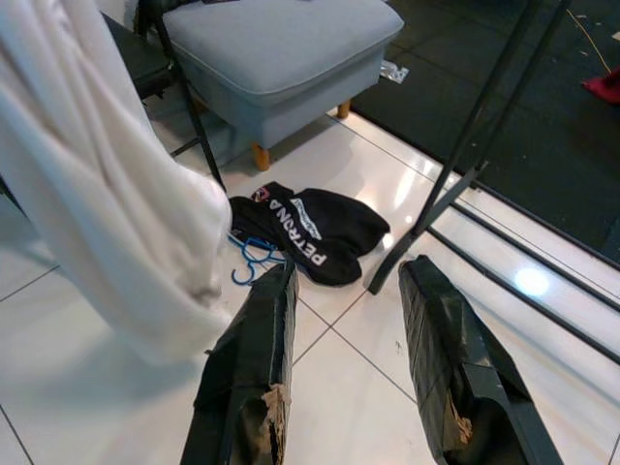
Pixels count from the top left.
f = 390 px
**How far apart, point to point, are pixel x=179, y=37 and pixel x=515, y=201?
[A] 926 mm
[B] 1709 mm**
A

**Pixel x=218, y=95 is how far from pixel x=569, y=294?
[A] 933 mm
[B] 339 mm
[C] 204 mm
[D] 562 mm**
A

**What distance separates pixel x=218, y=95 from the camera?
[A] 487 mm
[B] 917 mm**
B

